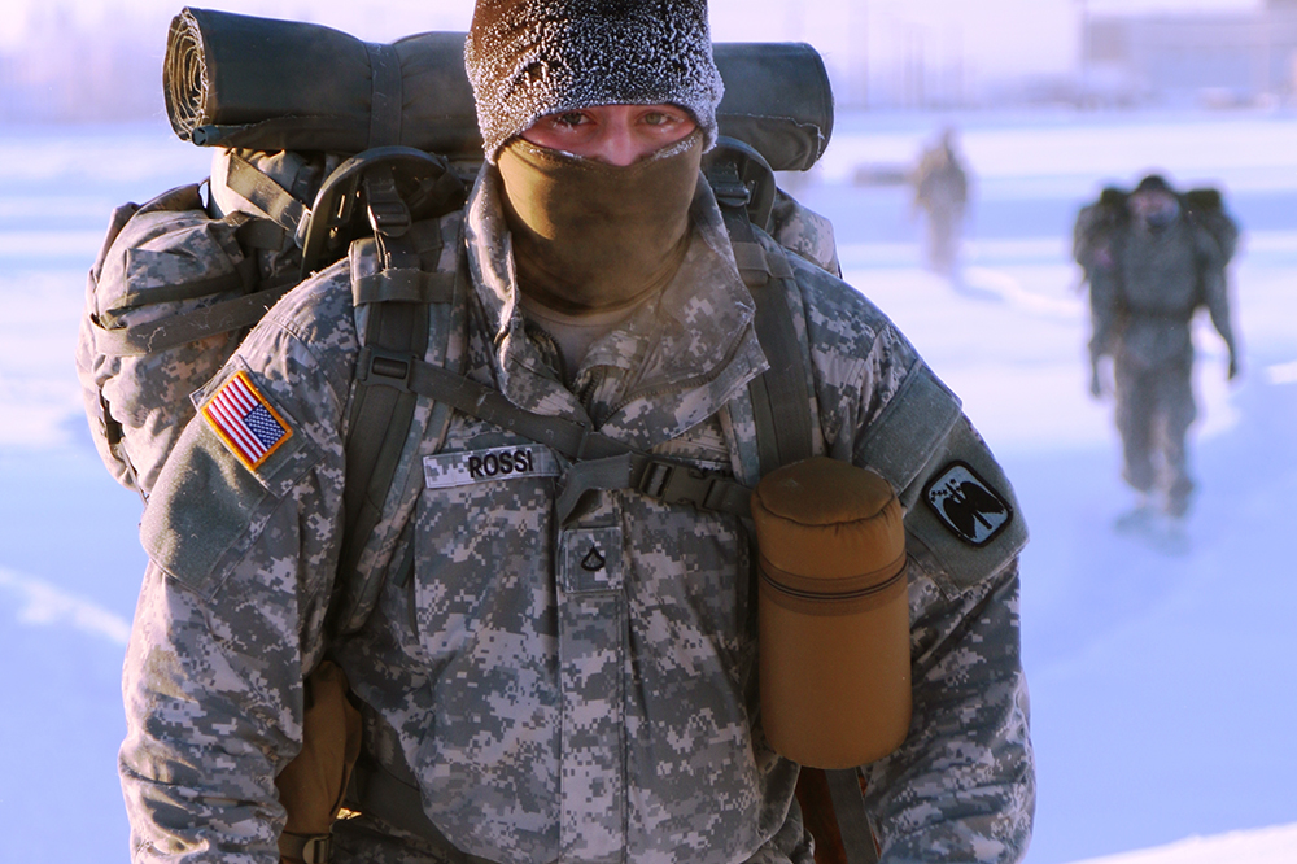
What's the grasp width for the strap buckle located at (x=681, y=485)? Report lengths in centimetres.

3.3 cm

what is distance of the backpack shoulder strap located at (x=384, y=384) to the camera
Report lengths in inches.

64.2 in

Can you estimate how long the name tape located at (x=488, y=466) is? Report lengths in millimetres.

114 mm

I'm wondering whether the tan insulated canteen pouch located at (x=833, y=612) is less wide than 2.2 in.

No

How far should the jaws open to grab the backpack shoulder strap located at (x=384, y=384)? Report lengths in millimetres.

83 mm

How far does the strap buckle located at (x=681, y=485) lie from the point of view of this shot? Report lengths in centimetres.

166.4 cm

